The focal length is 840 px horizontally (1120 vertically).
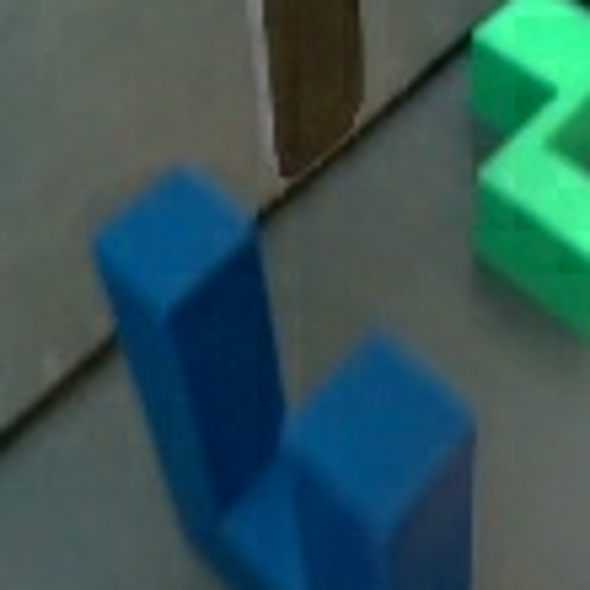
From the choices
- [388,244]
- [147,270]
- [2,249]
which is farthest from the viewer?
[388,244]

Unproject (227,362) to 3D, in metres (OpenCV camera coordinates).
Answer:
(-0.017, 0.013, 0.222)

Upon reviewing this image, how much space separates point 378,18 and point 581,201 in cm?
12.8

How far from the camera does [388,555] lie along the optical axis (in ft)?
0.542

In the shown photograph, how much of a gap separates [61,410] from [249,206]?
9.8 cm

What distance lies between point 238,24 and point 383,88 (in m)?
0.071

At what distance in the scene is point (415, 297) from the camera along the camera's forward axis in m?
0.335

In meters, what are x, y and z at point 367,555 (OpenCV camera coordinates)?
(0.015, 0.040, 0.168)

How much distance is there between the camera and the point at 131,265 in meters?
0.209

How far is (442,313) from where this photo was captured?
0.328 m

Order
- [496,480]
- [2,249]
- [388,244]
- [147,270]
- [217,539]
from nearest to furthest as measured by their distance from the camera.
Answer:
[147,270] < [217,539] < [496,480] < [2,249] < [388,244]

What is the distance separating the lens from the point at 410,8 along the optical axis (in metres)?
0.404

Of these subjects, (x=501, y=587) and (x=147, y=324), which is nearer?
(x=147, y=324)

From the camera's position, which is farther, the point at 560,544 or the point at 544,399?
the point at 544,399

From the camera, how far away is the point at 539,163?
0.325m

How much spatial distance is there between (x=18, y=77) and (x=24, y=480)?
0.108 meters

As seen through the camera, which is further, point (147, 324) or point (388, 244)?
point (388, 244)

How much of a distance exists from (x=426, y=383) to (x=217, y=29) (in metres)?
0.212

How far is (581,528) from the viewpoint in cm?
26.7

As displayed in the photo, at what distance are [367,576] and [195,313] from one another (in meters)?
0.066

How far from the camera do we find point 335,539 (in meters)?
0.179

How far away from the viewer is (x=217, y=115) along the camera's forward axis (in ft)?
1.175

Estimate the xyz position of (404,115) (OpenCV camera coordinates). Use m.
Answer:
(0.052, -0.062, 0.400)
